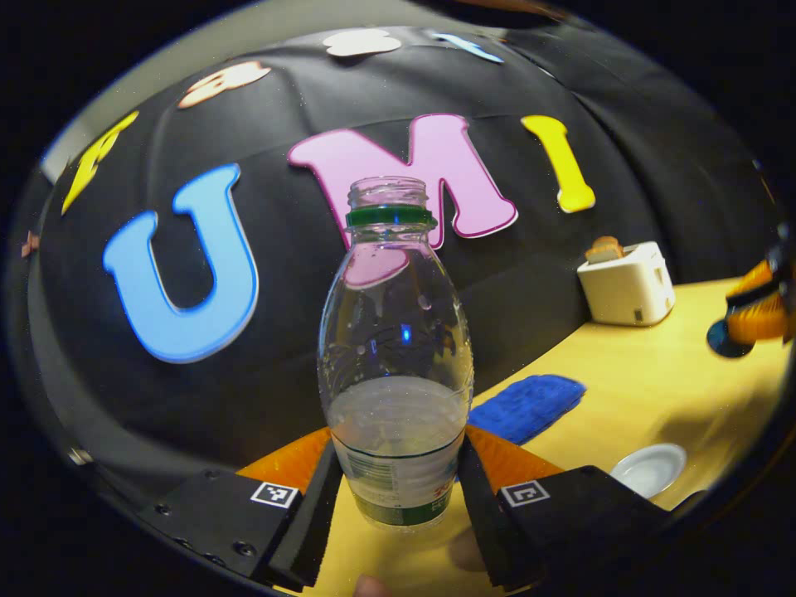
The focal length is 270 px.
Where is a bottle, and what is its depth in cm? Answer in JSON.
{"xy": [394, 334], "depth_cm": 8.4}
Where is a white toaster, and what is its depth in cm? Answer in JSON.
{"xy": [626, 283], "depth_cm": 39.8}
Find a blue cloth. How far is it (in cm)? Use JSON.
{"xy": [537, 399], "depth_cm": 37.3}
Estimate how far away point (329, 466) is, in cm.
9.3
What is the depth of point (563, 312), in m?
0.526
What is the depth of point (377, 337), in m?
0.085
